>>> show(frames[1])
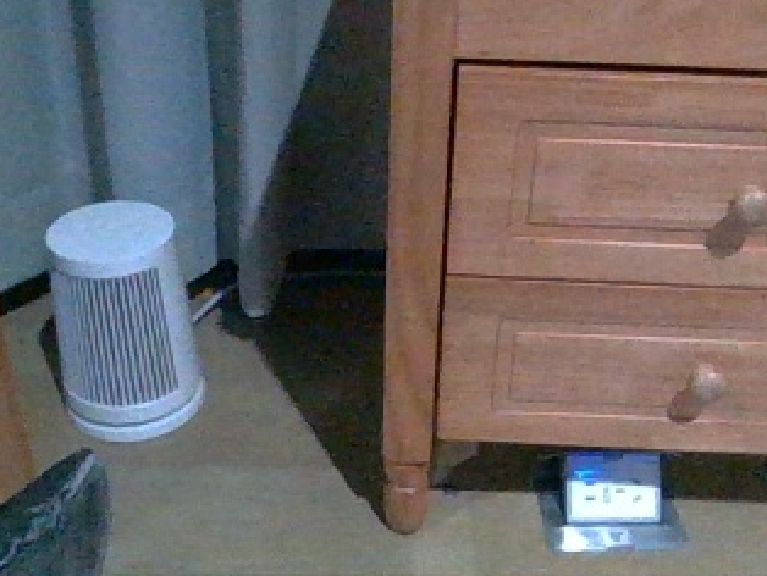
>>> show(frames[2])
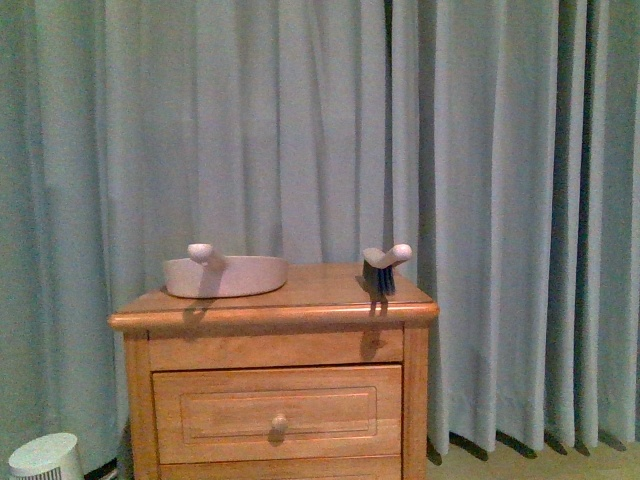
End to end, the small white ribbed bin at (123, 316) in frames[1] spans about 22.0 cm.
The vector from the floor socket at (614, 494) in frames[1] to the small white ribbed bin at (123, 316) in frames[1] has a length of 43.6 cm.
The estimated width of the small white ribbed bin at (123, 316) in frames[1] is 11.6 cm.
